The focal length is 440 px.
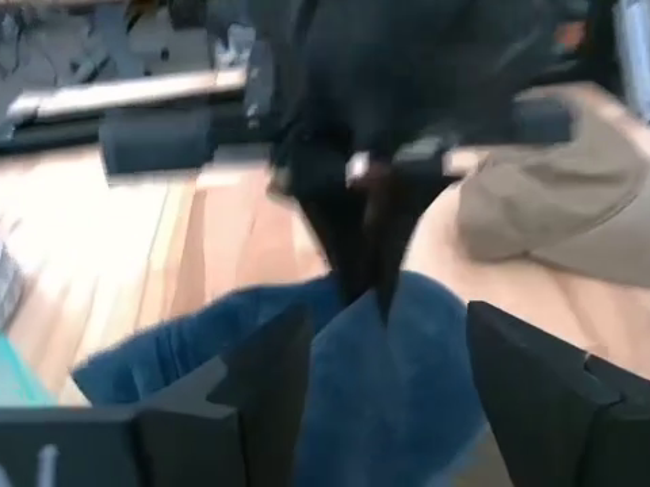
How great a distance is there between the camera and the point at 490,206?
30.7 centimetres

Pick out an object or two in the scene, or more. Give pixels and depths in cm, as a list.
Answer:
- blue hat [381,355]: 17.6 cm

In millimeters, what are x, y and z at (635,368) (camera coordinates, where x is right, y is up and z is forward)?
(184, -74, 246)

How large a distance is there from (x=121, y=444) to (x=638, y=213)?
1.130 ft

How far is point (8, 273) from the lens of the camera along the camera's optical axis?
1.093 feet

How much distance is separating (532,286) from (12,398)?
0.34m

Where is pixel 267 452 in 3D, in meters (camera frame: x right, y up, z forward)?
(-0.009, -0.034, 0.071)

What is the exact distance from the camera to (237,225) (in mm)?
386

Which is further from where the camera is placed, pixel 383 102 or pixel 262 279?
pixel 262 279

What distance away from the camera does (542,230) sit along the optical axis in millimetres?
301

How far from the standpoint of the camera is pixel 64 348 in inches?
12.08

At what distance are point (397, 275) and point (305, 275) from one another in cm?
16.0

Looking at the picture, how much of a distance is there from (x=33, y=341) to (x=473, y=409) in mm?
296

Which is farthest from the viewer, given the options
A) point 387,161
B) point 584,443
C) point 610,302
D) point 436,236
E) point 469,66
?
point 436,236

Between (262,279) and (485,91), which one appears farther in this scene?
(262,279)

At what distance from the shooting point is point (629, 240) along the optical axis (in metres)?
0.29

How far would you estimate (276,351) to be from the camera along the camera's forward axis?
7.8cm

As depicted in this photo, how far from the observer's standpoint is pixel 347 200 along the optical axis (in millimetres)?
160
